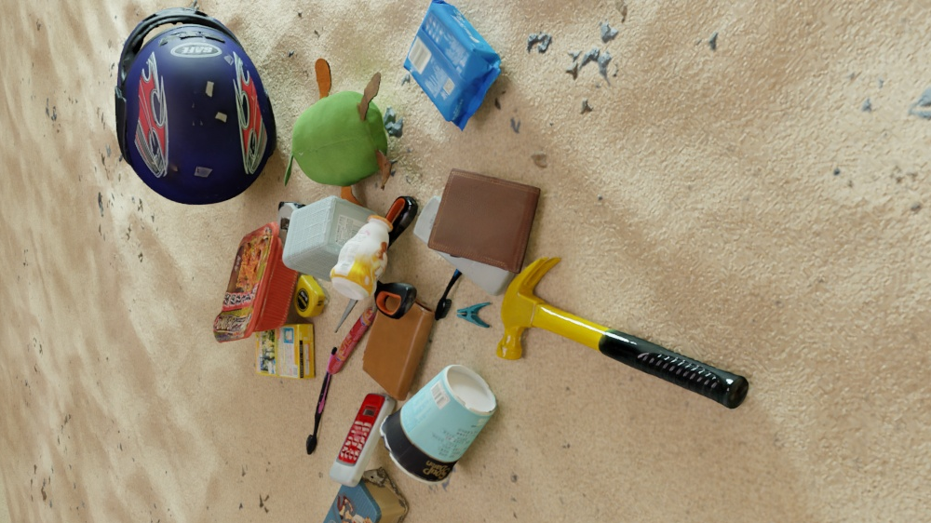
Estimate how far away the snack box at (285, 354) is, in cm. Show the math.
Edges: (256, 351), (314, 351)
True size ≈ 9.5 cm
Size in the image = 314 - 256 = 58 px
Focal length ≈ 850 px
Distance from the camera = focal length * true size / size in the image = 850 * 9.5 / 58 = 139.2 cm
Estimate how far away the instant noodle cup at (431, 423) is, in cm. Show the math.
Edges: (473, 371), (401, 469)
True size ≈ 14.9 cm
Size in the image = sqrt((473 - 401)^2 + (469 - 371)^2) = 122 px
Distance from the camera = focal length * true size / size in the image = 850 * 14.9 / 122 = 103.8 cm
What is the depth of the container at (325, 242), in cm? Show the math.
Edges: (343, 198), (294, 270)
True size ≈ 12.1 cm
Size in the image = sqrt((343 - 294)^2 + (270 - 198)^2) = 87 px
Distance from the camera = focal length * true size / size in the image = 850 * 12.1 / 87 = 118.2 cm
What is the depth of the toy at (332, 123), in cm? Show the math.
Edges: (379, 72), (346, 199)
True size ≈ 18.2 cm
Size in the image = sqrt((379 - 346)^2 + (199 - 72)^2) = 131 px
Distance from the camera = focal length * true size / size in the image = 850 * 18.2 / 131 = 118.1 cm
